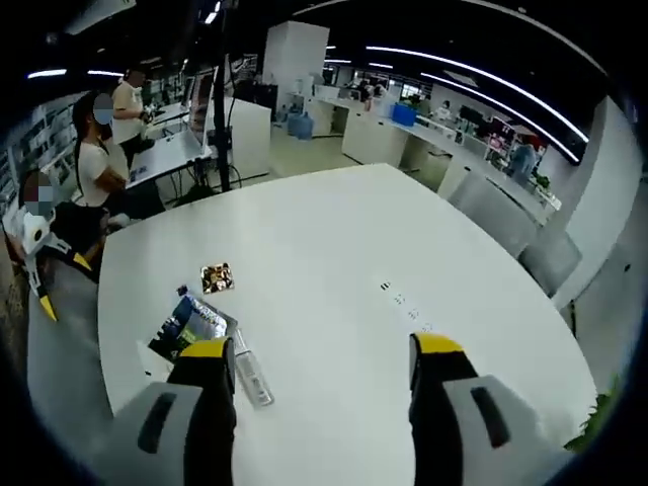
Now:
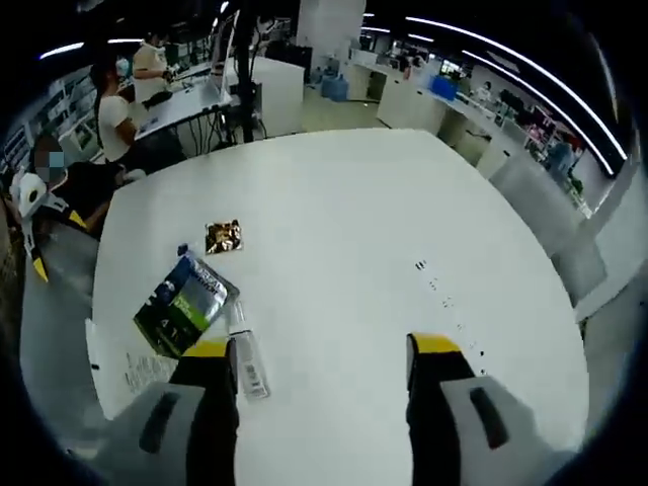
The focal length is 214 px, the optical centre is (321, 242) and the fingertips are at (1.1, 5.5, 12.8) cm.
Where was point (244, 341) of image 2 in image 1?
[246, 361]
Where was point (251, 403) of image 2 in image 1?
[257, 409]
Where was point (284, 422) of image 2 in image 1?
[287, 424]
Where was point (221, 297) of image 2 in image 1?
[222, 327]
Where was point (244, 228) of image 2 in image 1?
[233, 269]
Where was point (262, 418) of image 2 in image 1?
[268, 423]
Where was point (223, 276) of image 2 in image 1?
[221, 311]
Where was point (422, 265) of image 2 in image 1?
[387, 286]
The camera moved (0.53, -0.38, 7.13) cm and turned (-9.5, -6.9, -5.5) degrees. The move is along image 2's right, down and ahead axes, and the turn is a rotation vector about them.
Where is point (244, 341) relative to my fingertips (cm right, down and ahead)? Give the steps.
In image 1: (246, 361)
Lens distortion: too large to triangulate
Depth ≈ 21.3 cm
Right of the camera ≈ -8.9 cm
Down from the camera ≈ 11.4 cm
From the fingertips = (right, down, depth) - fingertips = (-8.9, 11.4, 21.3) - (1.1, 5.5, 12.8) = (-10.0, 5.9, 8.5) cm
Between the fingers? no
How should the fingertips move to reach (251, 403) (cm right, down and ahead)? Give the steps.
In image 1: (257, 409)
Lens distortion: too large to triangulate
Depth ≈ 19.2 cm
Right of the camera ≈ -8.4 cm
Down from the camera ≈ 19.4 cm
From the fingertips = (right, down, depth) - fingertips = (-8.4, 19.4, 19.2) - (1.1, 5.5, 12.8) = (-9.5, 13.9, 6.4) cm
Between the fingers? no
